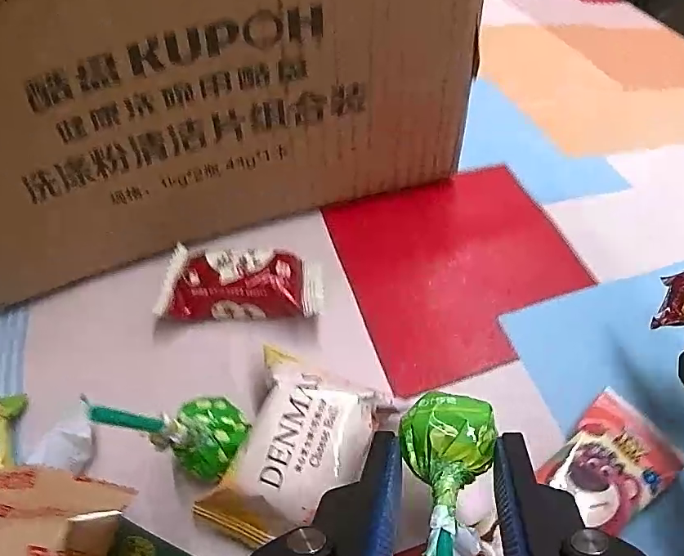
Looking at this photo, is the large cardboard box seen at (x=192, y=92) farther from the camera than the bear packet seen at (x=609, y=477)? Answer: yes
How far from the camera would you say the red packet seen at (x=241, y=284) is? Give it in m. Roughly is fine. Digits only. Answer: 0.17
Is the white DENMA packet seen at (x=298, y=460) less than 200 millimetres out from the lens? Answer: yes
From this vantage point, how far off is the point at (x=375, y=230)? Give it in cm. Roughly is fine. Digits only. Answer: 21
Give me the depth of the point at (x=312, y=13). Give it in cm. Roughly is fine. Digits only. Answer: 15
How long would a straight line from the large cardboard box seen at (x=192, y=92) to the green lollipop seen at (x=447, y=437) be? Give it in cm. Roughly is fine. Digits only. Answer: 13
